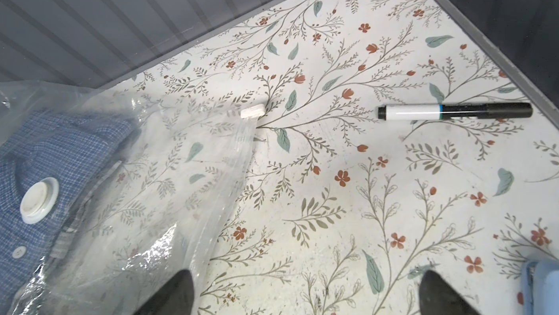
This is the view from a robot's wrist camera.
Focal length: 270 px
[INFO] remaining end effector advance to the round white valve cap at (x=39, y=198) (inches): 7.5
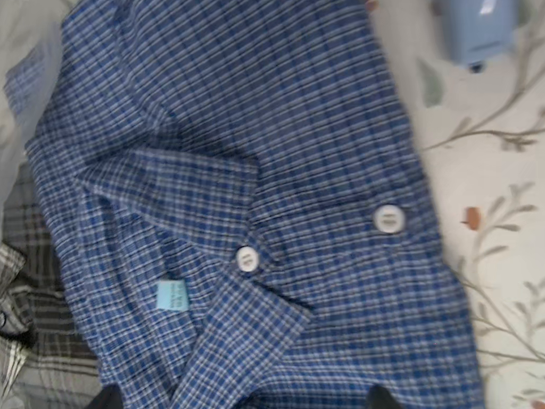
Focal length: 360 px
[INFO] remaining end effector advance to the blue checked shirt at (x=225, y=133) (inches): 5.4
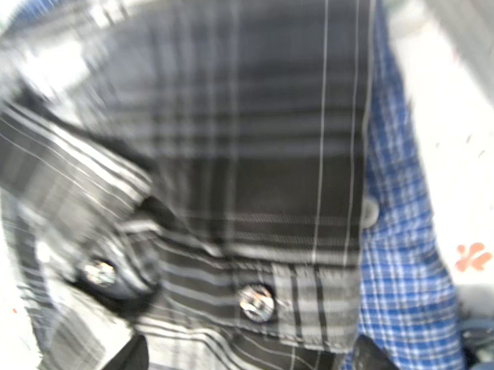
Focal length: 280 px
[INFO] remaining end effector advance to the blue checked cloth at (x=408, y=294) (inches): 1.8
